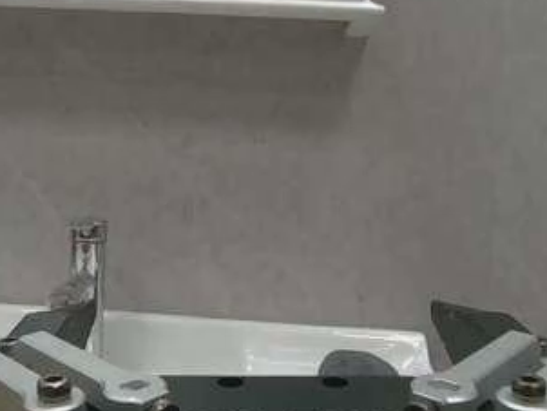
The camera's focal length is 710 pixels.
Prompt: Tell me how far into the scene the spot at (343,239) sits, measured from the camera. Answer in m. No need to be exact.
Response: 0.89 metres.

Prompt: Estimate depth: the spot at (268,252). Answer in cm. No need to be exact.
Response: 89 centimetres.

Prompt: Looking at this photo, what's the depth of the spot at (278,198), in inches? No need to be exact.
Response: 35 inches.

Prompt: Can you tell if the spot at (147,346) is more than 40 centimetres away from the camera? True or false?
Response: True.

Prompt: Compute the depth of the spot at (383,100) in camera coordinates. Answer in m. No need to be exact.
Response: 0.88 metres.

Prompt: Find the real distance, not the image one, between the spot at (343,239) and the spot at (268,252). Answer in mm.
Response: 94 millimetres.

